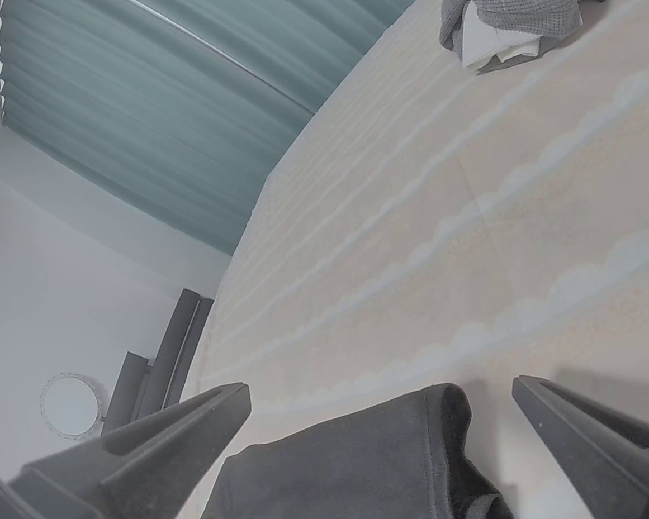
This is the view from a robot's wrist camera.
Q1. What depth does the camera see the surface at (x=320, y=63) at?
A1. Approx. 125.7 centimeters.

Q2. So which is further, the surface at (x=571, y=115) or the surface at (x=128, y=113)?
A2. The surface at (x=128, y=113).

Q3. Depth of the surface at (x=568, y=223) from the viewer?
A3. Approx. 10.4 centimeters.

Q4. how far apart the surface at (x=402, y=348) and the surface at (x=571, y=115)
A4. Approx. 17.5 centimeters.

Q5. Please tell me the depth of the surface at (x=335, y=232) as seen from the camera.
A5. Approx. 34.7 centimeters.

